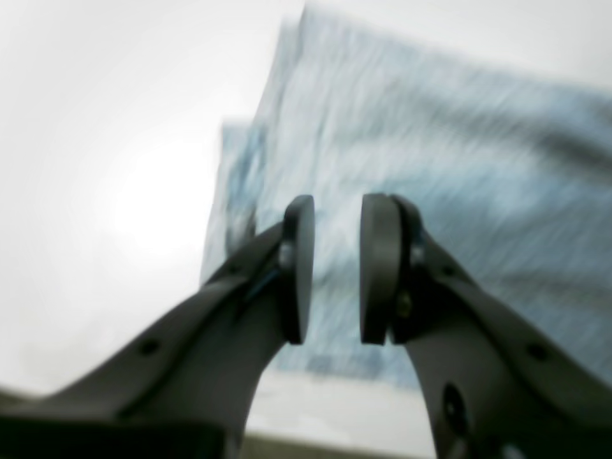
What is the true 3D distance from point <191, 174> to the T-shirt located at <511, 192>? 16.8cm
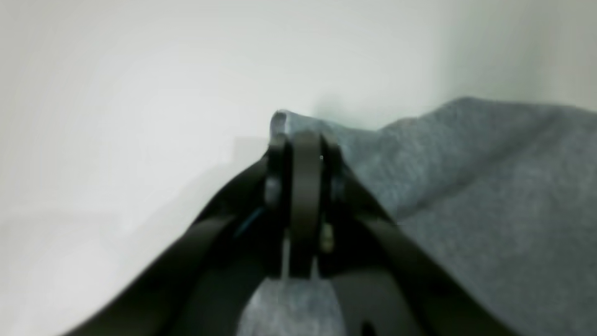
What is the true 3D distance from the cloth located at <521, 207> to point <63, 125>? 23.4cm
